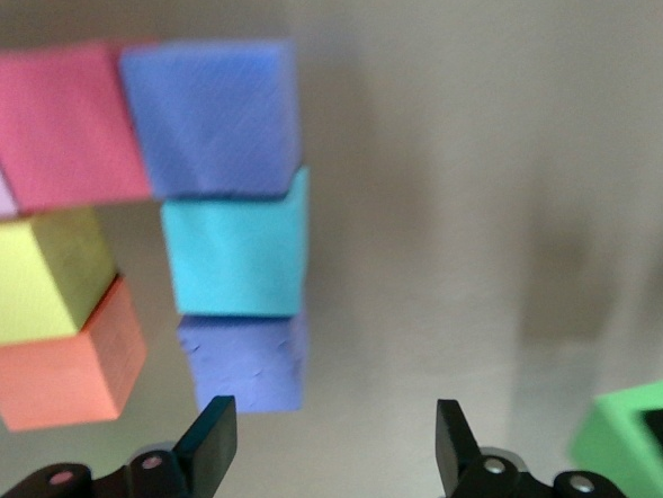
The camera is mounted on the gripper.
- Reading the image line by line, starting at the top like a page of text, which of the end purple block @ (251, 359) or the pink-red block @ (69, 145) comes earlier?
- the pink-red block
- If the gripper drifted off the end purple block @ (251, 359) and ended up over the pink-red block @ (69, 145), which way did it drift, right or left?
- left
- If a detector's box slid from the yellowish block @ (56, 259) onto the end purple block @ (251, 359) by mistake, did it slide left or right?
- right
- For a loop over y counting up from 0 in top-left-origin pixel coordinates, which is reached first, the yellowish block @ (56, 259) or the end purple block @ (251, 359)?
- the yellowish block
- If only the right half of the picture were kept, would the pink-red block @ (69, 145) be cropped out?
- yes
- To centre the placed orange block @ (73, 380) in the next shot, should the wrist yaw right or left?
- left
